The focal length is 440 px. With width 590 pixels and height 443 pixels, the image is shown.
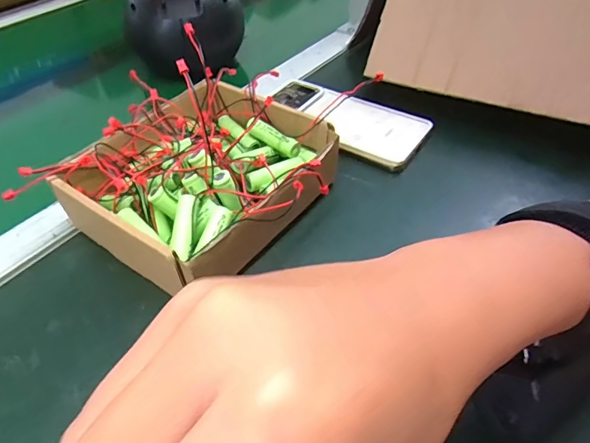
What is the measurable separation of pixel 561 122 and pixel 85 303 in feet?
1.32

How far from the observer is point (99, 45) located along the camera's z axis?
0.79m

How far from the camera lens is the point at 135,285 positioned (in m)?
0.30

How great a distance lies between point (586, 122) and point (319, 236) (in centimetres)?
24.9

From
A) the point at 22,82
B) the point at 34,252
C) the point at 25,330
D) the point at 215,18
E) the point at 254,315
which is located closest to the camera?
the point at 254,315

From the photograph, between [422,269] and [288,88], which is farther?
[288,88]

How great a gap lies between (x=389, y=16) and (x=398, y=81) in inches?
2.49

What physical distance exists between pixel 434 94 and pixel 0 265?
0.39 meters

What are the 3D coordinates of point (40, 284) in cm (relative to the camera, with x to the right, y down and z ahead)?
(-17.6, 4.3, 30.5)

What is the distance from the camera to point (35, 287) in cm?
30.2

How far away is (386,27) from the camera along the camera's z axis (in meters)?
0.42

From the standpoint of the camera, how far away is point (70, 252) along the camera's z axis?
32.5 centimetres

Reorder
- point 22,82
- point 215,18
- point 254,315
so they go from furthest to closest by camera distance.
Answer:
point 22,82 → point 215,18 → point 254,315

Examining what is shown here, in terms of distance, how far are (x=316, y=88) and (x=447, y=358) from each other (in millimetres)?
382

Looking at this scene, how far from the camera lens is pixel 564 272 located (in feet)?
0.52

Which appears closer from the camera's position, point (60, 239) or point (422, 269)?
point (422, 269)

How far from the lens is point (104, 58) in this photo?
2.624 feet

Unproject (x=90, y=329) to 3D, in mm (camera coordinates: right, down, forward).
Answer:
(-131, 69, 282)

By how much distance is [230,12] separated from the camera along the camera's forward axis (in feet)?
1.59

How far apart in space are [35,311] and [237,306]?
10.20 inches

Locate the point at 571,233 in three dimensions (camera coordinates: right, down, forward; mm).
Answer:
(107, 4, 170)

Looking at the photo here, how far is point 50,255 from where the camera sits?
32.4 centimetres
